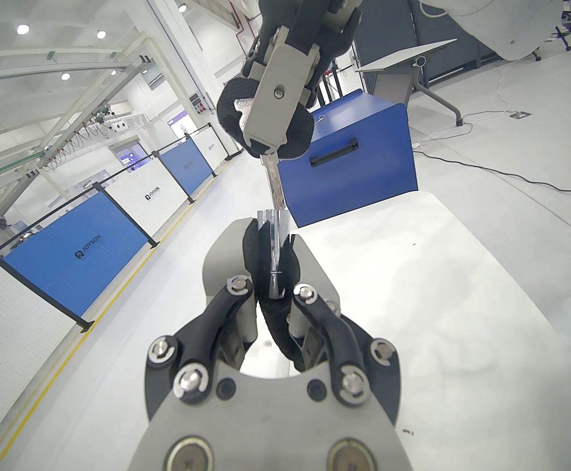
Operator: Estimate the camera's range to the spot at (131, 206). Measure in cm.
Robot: 325.9
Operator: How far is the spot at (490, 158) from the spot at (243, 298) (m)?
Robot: 2.134
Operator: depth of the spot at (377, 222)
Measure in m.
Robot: 0.549
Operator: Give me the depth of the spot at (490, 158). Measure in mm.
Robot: 1409
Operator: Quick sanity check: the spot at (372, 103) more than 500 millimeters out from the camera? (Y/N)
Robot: Y
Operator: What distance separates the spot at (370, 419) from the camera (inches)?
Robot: 2.1
